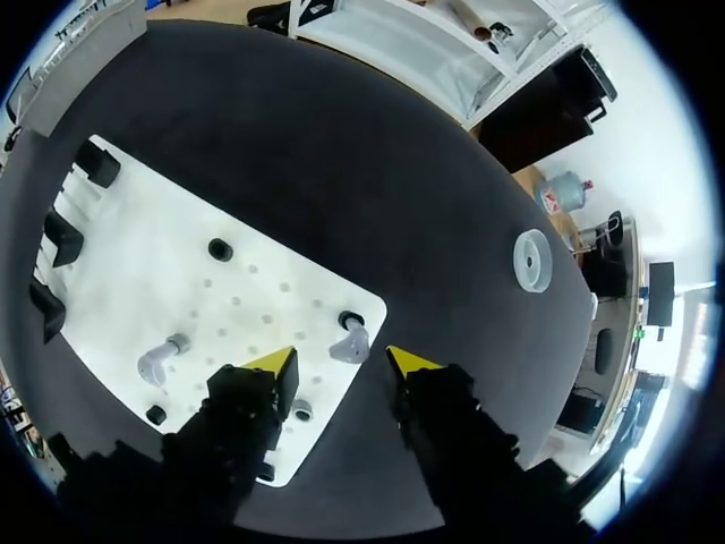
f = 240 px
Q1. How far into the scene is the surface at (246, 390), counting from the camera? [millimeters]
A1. 79

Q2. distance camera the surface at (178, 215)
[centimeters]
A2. 11.5

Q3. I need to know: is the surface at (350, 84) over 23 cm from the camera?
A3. no

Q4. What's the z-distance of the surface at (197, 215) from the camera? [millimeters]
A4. 118

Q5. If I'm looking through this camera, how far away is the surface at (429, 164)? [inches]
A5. 6.6

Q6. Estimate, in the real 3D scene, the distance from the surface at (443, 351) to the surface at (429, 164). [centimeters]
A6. 14.1

